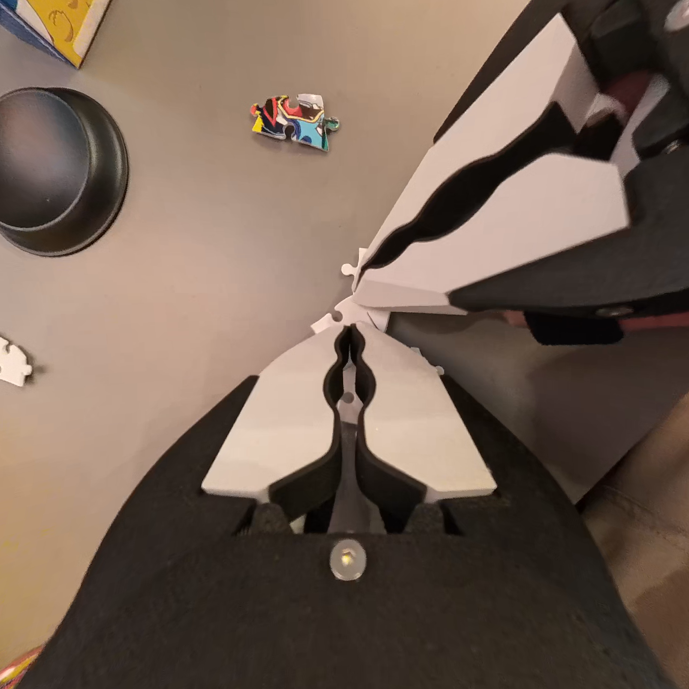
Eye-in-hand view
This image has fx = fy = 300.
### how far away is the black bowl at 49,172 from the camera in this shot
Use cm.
about 16.0 centimeters

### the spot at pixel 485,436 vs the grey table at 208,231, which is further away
the grey table at 208,231

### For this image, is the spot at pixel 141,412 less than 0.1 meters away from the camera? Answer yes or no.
no

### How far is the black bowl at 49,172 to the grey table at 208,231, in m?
about 0.085 meters

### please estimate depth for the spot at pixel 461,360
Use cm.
about 14.6 centimeters

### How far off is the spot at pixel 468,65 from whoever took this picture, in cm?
about 14.5 centimeters

